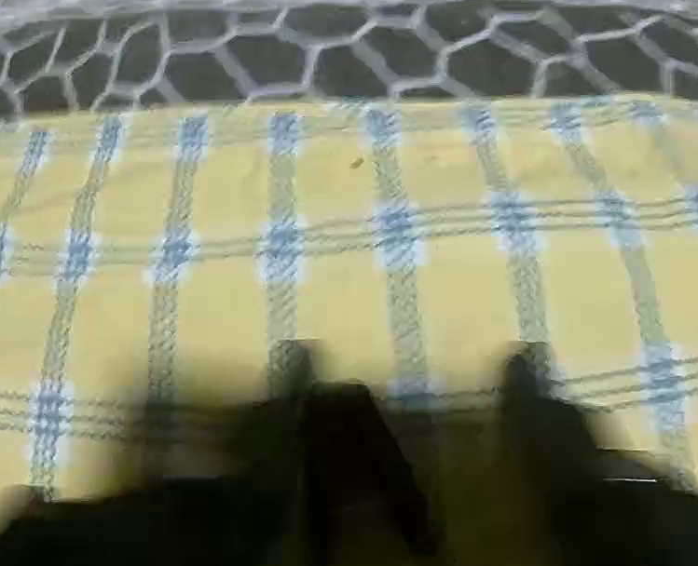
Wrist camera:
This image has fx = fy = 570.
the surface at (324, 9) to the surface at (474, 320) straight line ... 135 millimeters
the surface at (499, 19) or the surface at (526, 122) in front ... The surface at (526, 122)
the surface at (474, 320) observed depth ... 130 millimeters
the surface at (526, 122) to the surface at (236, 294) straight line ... 97 millimeters
